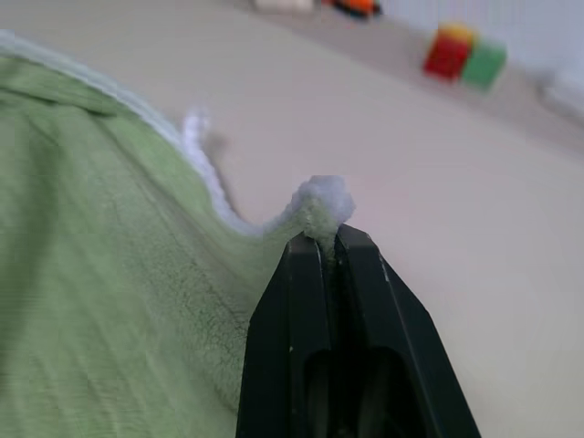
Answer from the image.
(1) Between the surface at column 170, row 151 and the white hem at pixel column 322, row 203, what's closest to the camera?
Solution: The white hem at pixel column 322, row 203, I think.
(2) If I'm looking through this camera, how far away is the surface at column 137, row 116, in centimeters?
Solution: About 22.8 centimeters from the camera.
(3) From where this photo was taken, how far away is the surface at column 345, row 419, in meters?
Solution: It's about 0.065 meters away.
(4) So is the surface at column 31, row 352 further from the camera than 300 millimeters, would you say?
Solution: No.
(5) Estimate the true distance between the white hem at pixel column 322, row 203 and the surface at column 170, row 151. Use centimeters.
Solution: I'd say 14.5 centimeters.
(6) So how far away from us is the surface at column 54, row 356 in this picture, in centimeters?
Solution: Maybe 13.4 centimeters.
